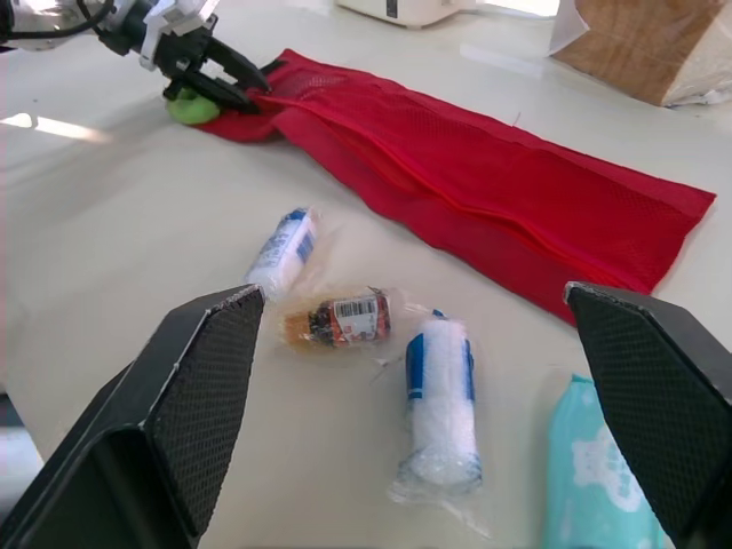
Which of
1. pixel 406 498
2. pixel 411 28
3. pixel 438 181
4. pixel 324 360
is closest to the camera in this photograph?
pixel 406 498

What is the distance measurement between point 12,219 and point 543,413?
0.426 m

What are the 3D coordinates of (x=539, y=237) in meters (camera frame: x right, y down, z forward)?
(0.113, -0.024, 0.299)

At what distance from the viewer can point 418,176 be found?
34.8cm

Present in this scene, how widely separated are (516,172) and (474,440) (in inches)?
9.05

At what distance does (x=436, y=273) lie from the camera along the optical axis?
0.296 meters

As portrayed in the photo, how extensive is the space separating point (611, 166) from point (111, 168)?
0.439 meters

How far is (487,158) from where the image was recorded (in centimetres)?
37.1

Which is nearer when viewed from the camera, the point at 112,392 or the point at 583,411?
the point at 112,392

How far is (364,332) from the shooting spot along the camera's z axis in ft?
0.853

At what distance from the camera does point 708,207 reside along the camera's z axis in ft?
1.065

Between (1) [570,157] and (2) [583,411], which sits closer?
(2) [583,411]

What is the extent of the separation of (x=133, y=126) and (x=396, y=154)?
0.284m

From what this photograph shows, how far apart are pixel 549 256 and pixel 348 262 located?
0.132m

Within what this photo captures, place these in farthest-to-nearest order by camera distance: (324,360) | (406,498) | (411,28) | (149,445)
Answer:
(411,28) > (324,360) > (406,498) > (149,445)

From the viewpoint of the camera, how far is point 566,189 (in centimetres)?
34.0

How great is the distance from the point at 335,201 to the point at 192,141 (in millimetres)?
181

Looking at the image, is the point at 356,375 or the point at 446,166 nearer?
the point at 356,375

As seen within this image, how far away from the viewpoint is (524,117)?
441 mm

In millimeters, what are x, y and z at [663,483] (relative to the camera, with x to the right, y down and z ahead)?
(46, 33, 69)

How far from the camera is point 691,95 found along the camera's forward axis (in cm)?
44.6

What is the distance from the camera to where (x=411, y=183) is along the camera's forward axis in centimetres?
35.1

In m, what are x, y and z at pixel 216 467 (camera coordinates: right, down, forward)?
(-0.025, 0.032, 0.073)
